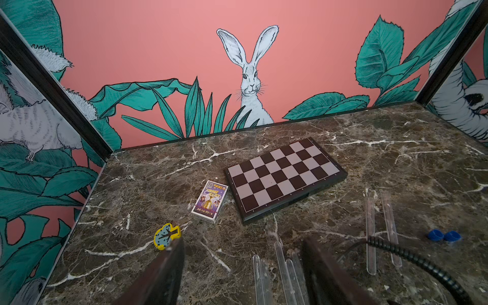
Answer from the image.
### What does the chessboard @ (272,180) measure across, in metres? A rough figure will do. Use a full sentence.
Side to side, the width of the chessboard @ (272,180) is about 0.15 m.

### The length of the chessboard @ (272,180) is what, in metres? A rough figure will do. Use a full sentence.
The estimated length of the chessboard @ (272,180) is 0.28 m.

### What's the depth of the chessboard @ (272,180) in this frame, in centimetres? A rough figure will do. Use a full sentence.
The depth of the chessboard @ (272,180) is 42 cm.

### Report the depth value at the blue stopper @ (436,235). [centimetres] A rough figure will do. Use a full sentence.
The depth of the blue stopper @ (436,235) is 33 cm.

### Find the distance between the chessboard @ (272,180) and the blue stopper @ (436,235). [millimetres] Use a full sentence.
The blue stopper @ (436,235) lies at a distance from the chessboard @ (272,180) of about 322 mm.

